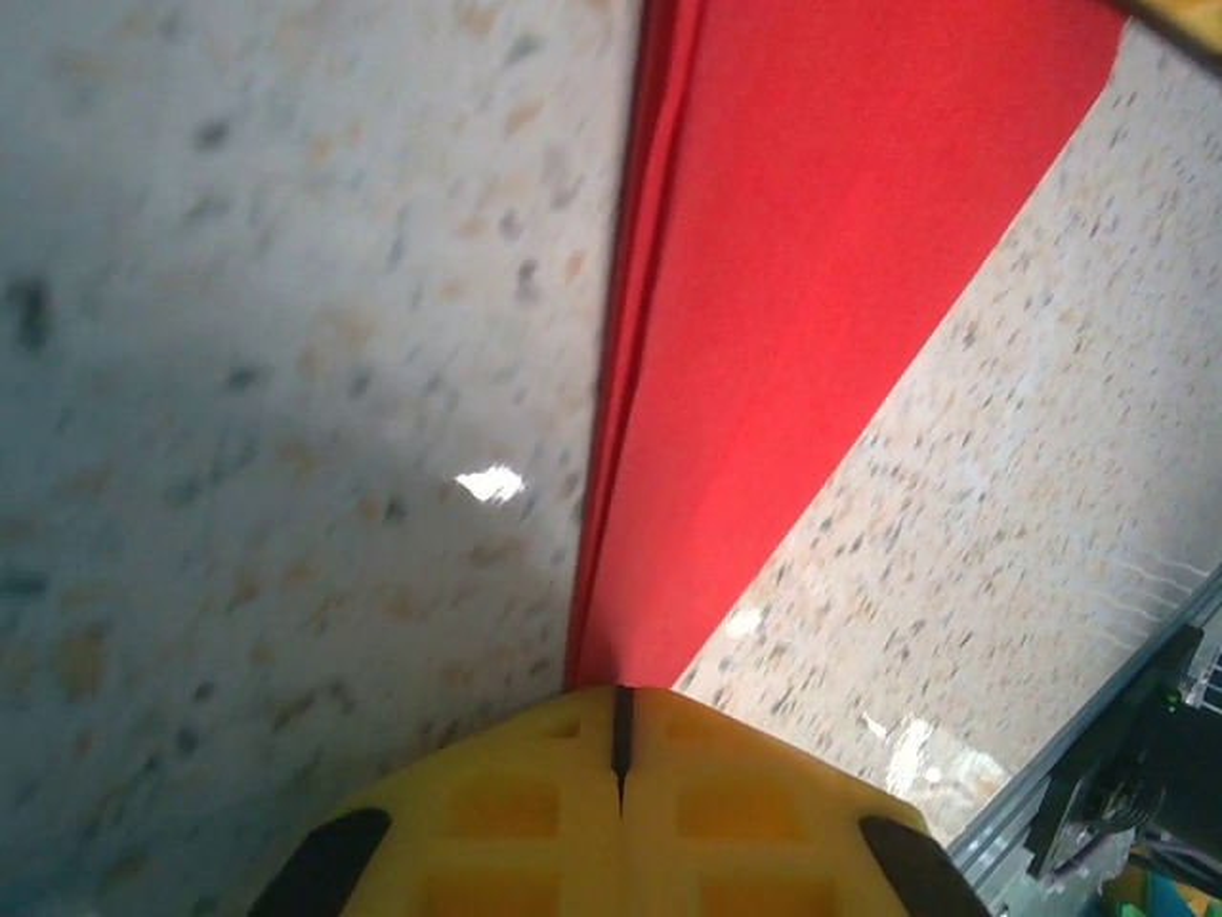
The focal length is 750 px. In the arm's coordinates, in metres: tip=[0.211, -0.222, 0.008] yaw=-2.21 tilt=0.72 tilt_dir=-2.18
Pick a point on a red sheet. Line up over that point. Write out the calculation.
Red sheet: pixel (833, 157)
Going straight down, the gripper lands at: (607, 718)
Offset right in the picture ≈ 0.036 m
Offset up in the picture ≈ 0.065 m
Picture right, in the arm's axes = (cos(yaw), sin(yaw)) = (cos(-2.21), sin(-2.21)) = (-0.597, -0.803)
Picture up, in the arm's axes = (-sin(yaw), cos(yaw)) = (0.803, -0.597)
Move = offset right × picture right + offset up × picture up = 0.036 × (-0.597, -0.803) + 0.065 × (0.803, -0.597) = (0.031, -0.068) m
New position = tip + move = (0.211, -0.222) + (0.031, -0.068) = (0.242, -0.290) m
Length of the move = √(0.031² + (-0.068)²) = 0.075 m
Lined up already (within 0.02 m)? 0.075 ≥ 0.02, so no
